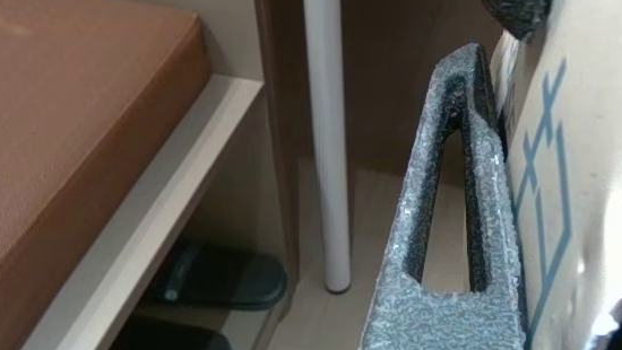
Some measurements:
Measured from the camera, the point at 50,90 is 0.687 metres away.
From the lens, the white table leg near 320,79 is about 0.840 metres away.
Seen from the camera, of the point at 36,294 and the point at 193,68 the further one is the point at 193,68.
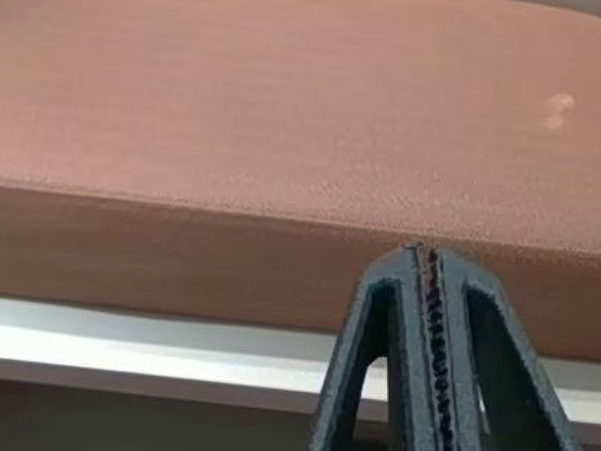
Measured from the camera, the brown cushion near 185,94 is 0.654 metres away.
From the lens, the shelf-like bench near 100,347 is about 0.566 metres away.
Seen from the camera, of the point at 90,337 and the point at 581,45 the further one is the point at 581,45.
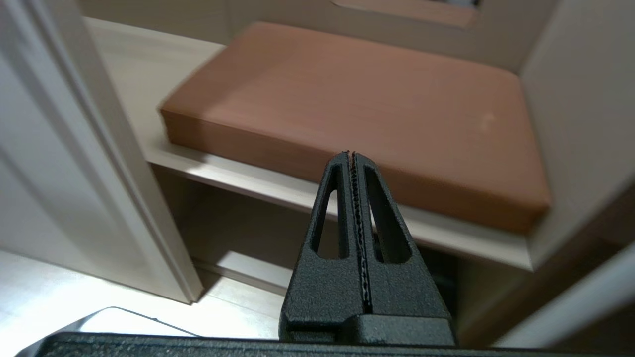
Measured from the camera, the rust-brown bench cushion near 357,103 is 0.586 metres away.
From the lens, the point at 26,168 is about 0.540 metres away.
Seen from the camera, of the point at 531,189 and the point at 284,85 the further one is the point at 284,85.
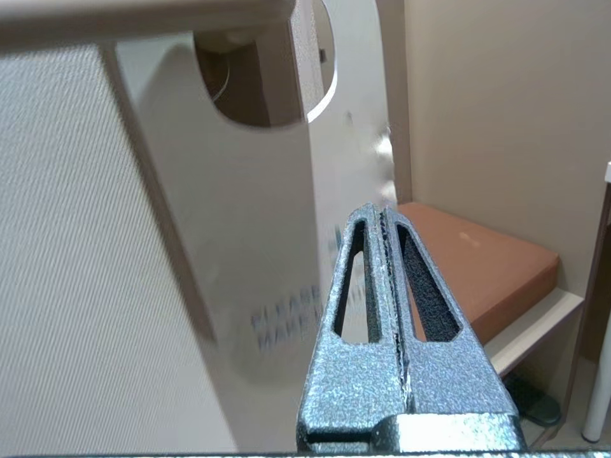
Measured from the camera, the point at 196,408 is 0.239 metres away.
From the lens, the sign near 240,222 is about 0.153 metres away.
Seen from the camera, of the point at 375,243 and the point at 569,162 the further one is the point at 569,162.
